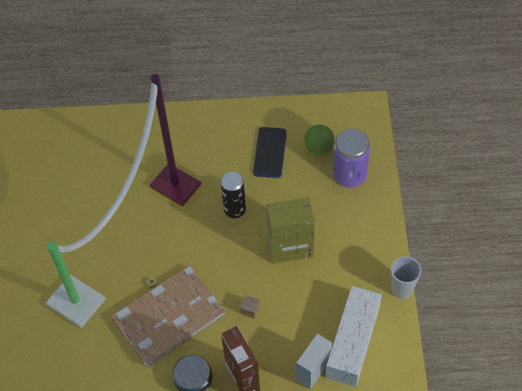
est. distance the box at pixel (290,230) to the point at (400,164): 1.26 m.
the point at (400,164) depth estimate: 3.38 m.
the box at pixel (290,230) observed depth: 2.20 m.
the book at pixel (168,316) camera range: 2.24 m.
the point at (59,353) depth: 2.22 m.
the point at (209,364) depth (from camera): 2.16 m.
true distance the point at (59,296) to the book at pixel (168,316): 0.26 m.
